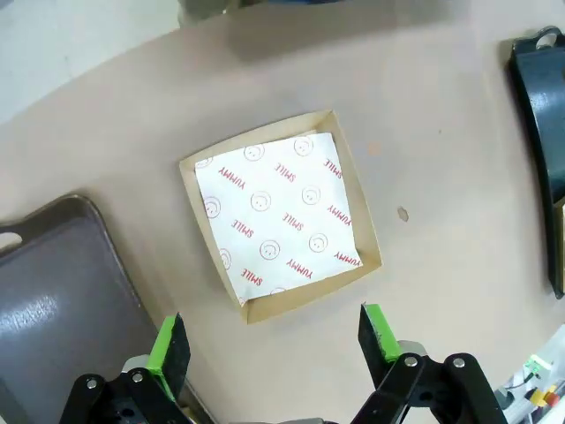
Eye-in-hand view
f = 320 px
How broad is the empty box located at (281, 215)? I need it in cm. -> 13.5 cm
